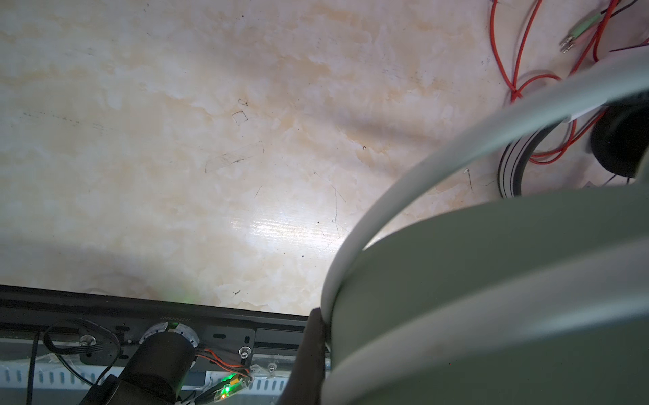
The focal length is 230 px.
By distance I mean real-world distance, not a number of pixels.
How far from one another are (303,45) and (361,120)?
95mm

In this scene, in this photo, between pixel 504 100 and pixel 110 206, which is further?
pixel 504 100

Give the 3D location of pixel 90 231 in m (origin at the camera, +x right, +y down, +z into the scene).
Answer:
(-0.263, 0.041, 0.250)

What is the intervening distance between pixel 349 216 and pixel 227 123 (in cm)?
17.4

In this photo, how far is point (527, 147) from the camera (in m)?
0.264

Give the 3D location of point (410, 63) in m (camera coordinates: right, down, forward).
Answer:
(0.094, -0.136, 0.257)

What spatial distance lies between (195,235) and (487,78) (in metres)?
0.391

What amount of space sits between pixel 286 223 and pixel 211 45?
0.192 metres

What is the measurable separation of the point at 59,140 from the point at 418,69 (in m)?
0.381

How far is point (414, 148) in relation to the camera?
0.926 ft

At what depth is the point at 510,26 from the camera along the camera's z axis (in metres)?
0.263

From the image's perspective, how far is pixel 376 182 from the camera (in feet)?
0.937

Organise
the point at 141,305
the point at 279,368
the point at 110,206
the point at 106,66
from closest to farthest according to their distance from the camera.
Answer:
the point at 106,66 < the point at 110,206 < the point at 141,305 < the point at 279,368

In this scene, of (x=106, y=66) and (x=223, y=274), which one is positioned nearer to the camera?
(x=106, y=66)

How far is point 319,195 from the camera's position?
0.279 m

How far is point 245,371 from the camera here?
0.307 m

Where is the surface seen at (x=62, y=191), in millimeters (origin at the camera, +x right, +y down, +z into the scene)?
(-277, 0, 237)

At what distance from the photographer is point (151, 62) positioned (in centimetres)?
22.1

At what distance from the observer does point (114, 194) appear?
0.245 meters

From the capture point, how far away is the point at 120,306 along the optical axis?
0.275 m

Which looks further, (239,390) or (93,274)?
(239,390)

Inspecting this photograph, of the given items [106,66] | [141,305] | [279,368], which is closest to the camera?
[106,66]

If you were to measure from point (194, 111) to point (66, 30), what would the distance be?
4.65 inches
